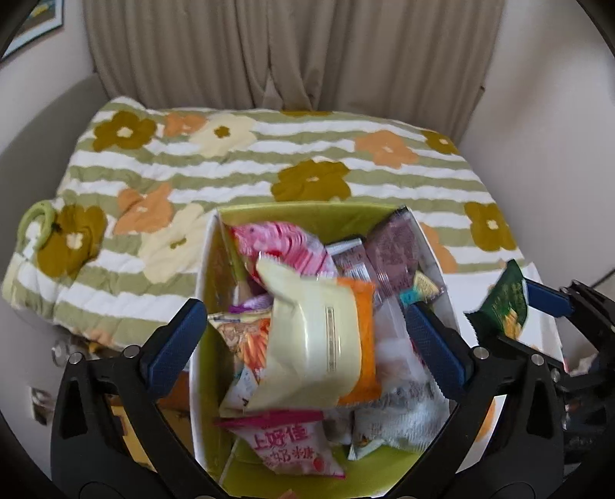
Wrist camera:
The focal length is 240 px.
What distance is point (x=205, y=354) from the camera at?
Close to 0.185 meters.
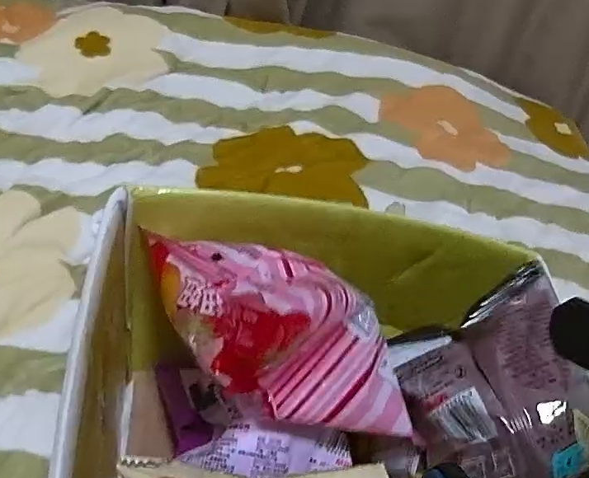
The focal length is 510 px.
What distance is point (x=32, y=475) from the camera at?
Close to 0.388 meters.
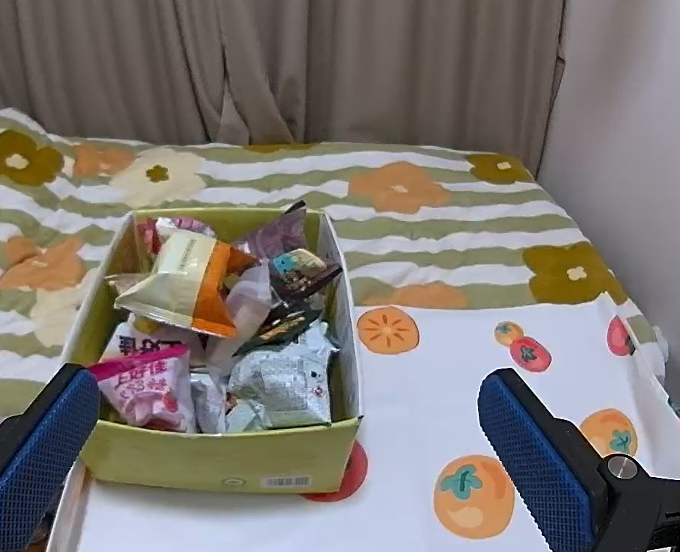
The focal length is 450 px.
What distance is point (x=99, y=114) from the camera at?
Close to 1.415 meters.
